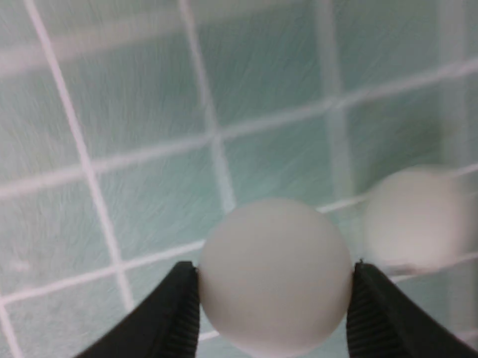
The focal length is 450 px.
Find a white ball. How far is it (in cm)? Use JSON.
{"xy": [276, 265], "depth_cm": 10.5}
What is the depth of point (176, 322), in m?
0.091
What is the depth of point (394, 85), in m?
0.157
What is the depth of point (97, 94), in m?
0.143
